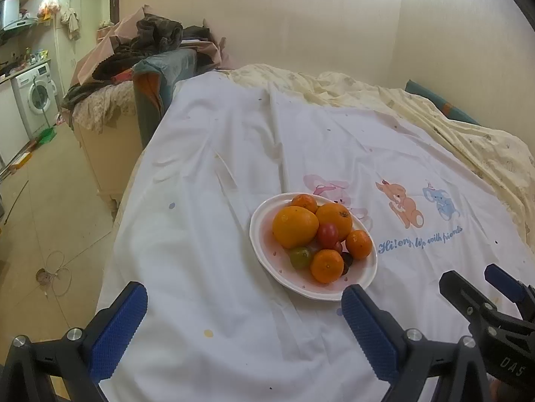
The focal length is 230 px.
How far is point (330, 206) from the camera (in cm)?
32.5
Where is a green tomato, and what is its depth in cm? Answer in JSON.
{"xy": [299, 258], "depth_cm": 29.1}
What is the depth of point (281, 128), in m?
0.512
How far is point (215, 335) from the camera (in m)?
0.216
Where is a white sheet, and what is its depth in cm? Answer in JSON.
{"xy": [242, 158], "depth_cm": 44.4}
